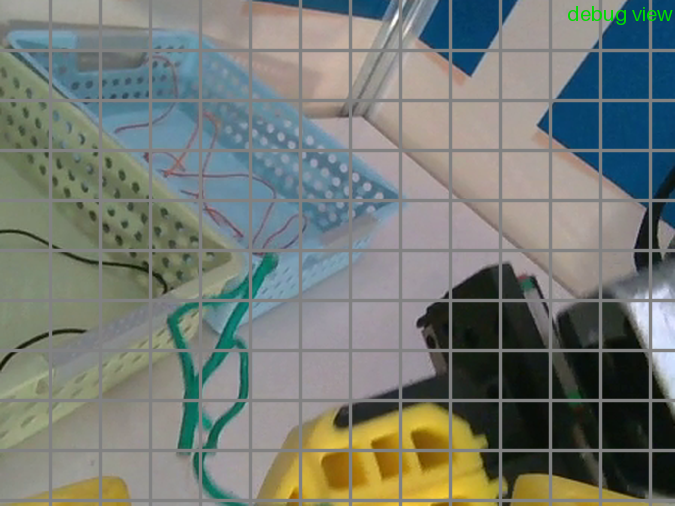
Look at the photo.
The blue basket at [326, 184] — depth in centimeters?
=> ~56.3 cm.
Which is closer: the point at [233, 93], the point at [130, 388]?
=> The point at [130, 388].
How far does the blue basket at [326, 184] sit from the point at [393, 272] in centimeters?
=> ~11.0 cm.
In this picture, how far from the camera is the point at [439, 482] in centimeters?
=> ~14.7 cm.
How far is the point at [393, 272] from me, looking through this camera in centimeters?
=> ~58.7 cm.
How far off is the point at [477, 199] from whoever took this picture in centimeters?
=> ~80.7 cm.
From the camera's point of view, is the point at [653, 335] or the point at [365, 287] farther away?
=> The point at [365, 287].
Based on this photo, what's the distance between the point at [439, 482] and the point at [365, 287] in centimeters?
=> ~39.9 cm.
